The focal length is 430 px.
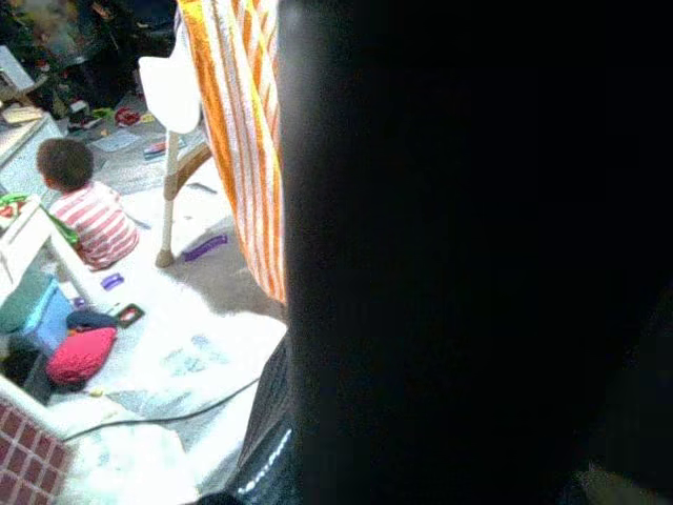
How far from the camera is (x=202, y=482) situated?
32.74 inches

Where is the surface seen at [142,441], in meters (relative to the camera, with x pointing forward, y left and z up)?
(0.909, 0.419, -0.418)

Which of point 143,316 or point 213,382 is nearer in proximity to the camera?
point 213,382

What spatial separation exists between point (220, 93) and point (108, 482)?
813 mm

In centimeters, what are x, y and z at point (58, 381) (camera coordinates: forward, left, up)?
(101.5, 67.0, -32.3)

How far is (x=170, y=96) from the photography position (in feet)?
3.020

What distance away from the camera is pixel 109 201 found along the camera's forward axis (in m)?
1.336

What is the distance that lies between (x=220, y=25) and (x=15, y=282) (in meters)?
0.690

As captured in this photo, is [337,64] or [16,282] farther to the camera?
[16,282]

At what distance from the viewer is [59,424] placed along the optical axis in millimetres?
936

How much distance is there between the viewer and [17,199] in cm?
101.9

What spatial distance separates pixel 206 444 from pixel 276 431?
3.064ft

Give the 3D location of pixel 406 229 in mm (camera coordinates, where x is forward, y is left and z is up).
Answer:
(55, -9, 2)

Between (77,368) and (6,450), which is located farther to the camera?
(77,368)

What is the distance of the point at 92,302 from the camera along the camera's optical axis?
1.167 meters

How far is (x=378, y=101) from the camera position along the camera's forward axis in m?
0.052

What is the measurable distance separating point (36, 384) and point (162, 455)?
37.0 cm

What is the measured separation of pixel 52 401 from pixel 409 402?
1227 mm

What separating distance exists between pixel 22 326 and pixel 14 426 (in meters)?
0.288

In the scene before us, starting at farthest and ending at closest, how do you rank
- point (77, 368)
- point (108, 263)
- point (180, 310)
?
point (108, 263)
point (180, 310)
point (77, 368)

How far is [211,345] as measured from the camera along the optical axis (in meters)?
1.065

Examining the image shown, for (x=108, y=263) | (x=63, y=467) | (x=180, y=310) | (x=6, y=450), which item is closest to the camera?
(x=6, y=450)

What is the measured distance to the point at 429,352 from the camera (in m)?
0.060
